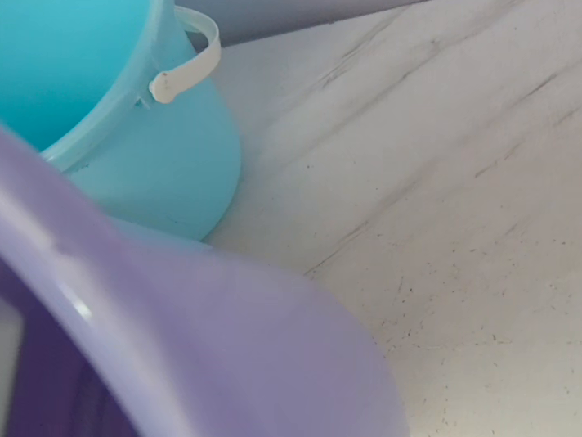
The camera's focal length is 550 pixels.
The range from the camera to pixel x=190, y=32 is 43.6 cm.
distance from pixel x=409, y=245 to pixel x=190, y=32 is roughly 22.7 cm
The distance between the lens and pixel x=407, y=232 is 43.2 cm.
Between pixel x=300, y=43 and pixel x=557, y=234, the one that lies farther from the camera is pixel x=300, y=43.
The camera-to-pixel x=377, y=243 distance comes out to 43.8 cm.
